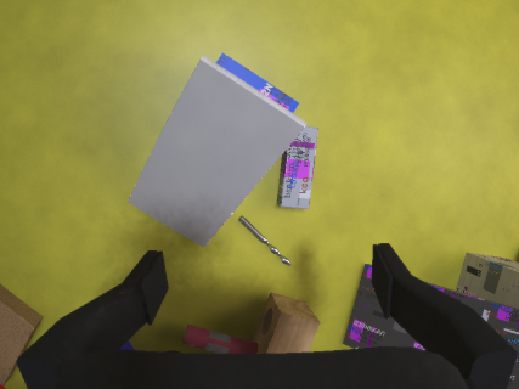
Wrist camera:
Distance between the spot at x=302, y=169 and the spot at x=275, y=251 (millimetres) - 67 mm
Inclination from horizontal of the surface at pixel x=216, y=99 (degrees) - 42 deg
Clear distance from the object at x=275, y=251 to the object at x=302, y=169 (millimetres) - 24 mm
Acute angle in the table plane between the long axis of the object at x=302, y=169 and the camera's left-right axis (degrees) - 84 deg
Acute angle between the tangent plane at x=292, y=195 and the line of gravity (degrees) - 90 deg
